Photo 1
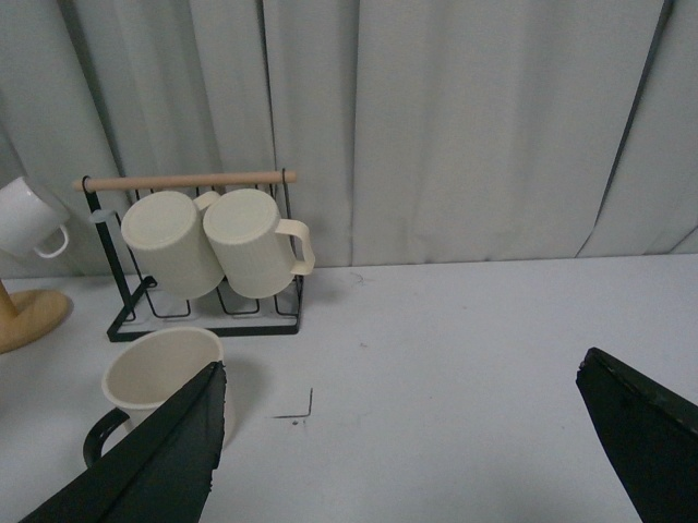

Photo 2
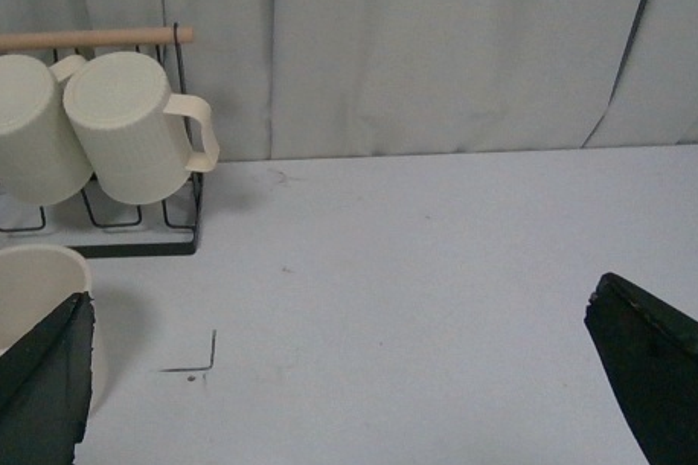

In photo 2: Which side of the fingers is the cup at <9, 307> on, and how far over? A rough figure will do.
176mm left
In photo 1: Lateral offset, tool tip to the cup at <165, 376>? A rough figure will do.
176mm left
